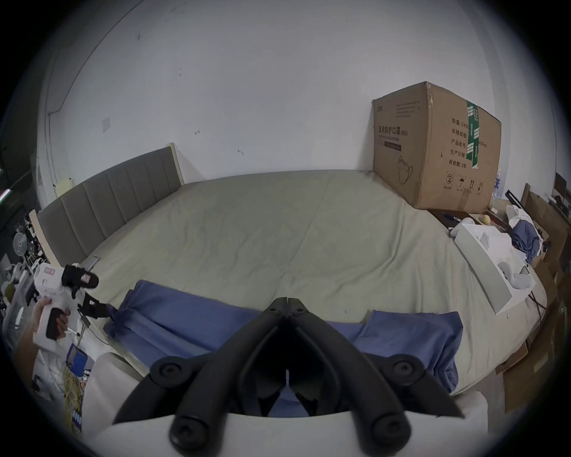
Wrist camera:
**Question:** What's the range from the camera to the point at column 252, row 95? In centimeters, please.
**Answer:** Somewhere near 89.2 cm.

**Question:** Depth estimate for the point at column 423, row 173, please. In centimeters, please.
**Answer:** Depth: 46.8 cm.

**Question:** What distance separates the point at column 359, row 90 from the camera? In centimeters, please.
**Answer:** Estimated at 78.1 cm.

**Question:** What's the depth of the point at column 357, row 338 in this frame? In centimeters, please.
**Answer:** Its depth is about 18.9 cm.

